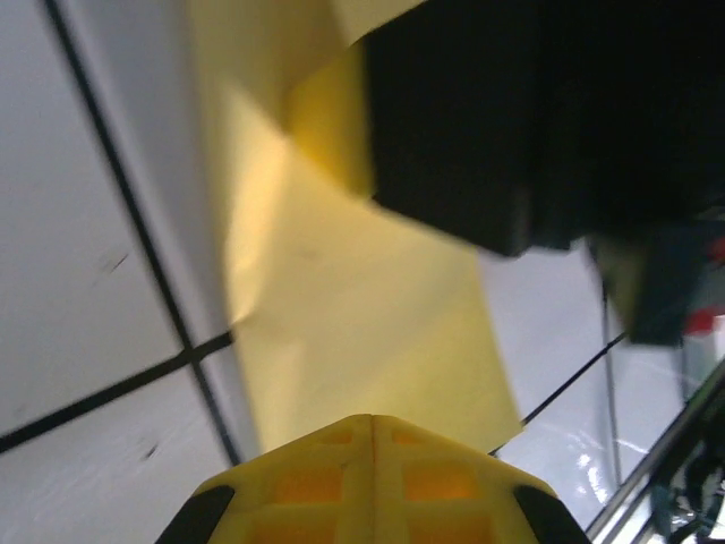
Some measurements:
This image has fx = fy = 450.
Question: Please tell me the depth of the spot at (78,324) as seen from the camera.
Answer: 0.101 m

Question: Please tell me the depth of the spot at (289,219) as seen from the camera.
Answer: 0.128 m

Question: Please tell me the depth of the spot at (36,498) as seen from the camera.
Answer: 0.100 m

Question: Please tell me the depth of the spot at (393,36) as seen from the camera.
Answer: 0.085 m

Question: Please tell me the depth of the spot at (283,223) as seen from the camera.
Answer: 0.127 m

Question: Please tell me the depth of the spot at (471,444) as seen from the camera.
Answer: 0.187 m

